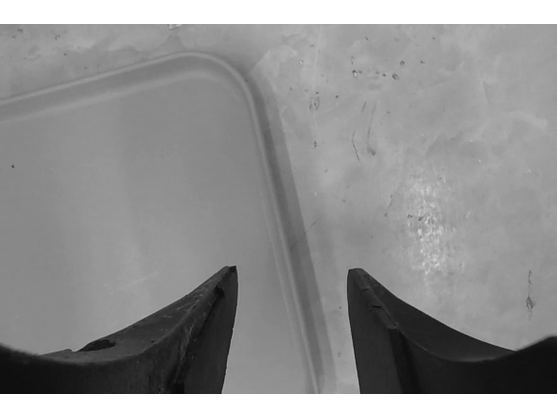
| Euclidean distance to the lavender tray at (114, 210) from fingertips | 12.2 cm |
